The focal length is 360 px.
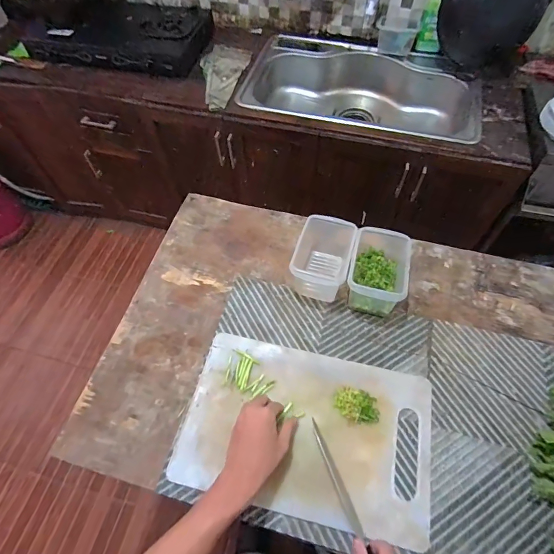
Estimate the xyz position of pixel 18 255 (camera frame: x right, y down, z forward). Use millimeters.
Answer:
(-1323, -113, 1878)

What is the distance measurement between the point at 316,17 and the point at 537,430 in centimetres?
150.8

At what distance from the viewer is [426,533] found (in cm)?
52.1

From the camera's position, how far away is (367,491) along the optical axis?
559mm

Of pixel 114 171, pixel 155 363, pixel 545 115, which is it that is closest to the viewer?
pixel 155 363

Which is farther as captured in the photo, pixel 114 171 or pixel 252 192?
pixel 114 171

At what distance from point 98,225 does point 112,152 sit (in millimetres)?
455

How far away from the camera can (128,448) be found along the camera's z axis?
610 mm

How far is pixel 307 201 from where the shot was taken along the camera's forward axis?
1.360 m

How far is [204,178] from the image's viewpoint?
1495mm

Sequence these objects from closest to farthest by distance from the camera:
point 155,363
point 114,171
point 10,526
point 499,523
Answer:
point 499,523, point 155,363, point 10,526, point 114,171

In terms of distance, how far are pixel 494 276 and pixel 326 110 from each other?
3.434ft

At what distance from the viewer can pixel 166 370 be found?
679 mm

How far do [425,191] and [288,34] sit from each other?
877mm

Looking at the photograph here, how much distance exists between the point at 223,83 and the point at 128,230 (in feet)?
3.255

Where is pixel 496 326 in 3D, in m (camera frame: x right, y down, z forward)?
(0.427, 0.095, 0.697)

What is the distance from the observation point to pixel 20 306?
1735 millimetres

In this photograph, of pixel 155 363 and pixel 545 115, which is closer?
pixel 155 363

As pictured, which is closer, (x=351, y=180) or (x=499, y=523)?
(x=499, y=523)

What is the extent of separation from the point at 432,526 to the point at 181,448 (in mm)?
395

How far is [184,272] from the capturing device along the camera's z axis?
2.566ft

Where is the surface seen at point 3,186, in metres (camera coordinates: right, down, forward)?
(-1.350, -0.450, 1.800)

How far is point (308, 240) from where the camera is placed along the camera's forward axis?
75.0 centimetres
